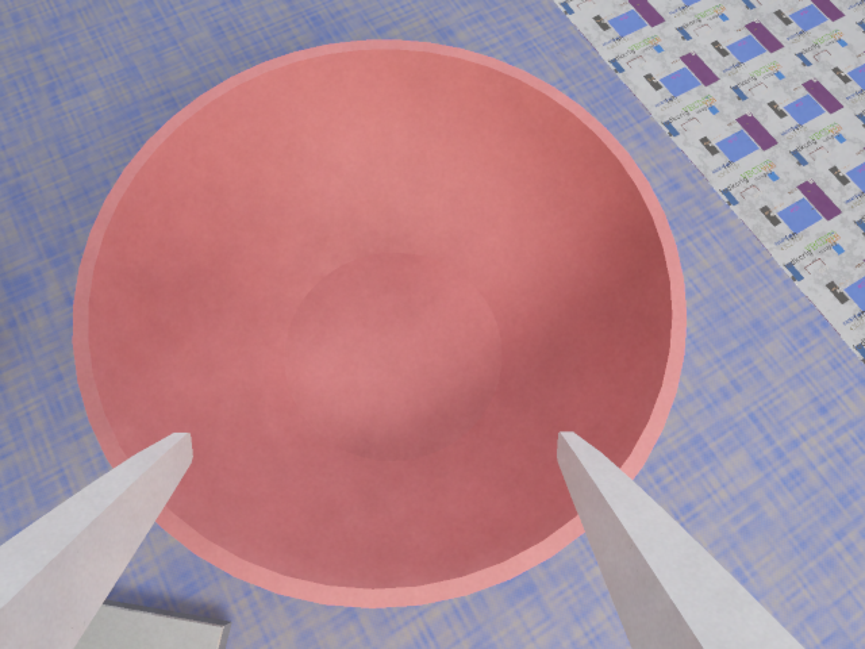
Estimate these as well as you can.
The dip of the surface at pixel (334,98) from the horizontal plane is 82°.
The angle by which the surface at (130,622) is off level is 0°.
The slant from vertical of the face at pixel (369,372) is 90°.
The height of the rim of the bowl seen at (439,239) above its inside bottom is 2.9 in.
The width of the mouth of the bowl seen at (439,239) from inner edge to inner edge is 6.4 in.
